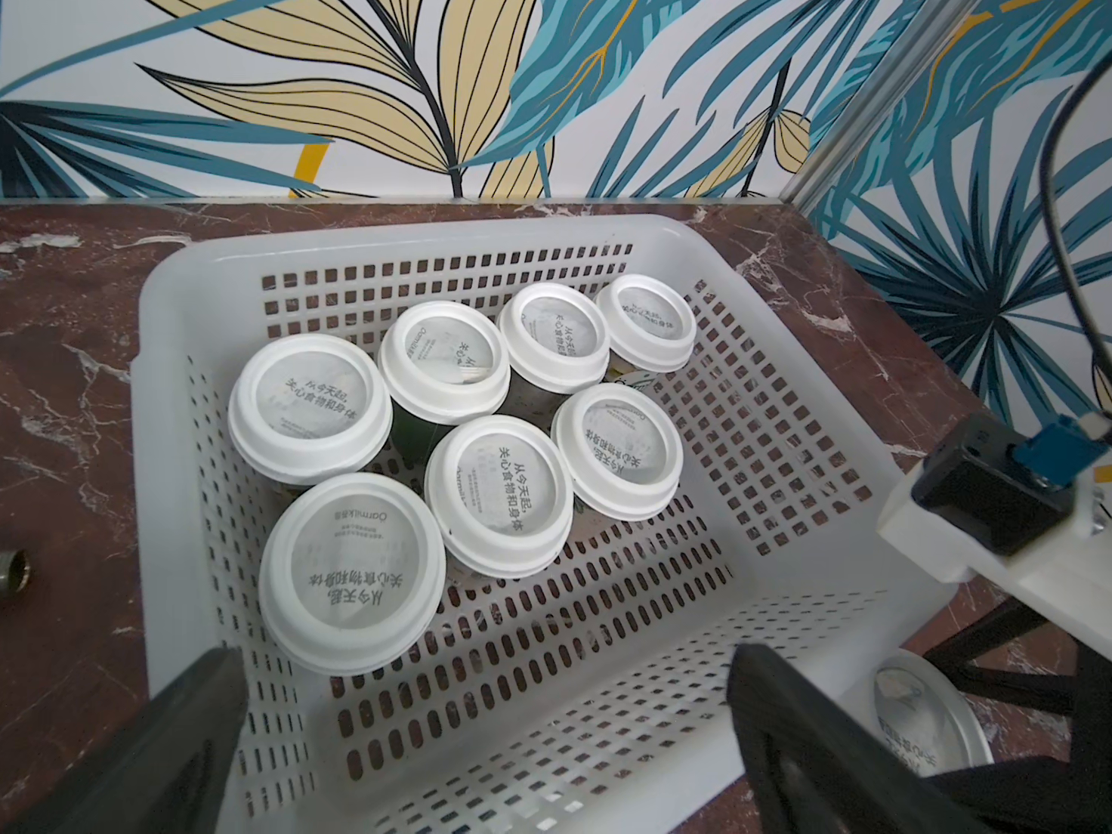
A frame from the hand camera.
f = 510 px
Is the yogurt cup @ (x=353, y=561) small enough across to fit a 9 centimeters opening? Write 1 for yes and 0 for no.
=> 1
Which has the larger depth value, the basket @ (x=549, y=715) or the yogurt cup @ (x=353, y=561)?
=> the basket
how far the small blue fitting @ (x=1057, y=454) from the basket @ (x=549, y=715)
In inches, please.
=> 8.8 inches
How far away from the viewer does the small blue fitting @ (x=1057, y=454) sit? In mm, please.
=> 170 millimeters
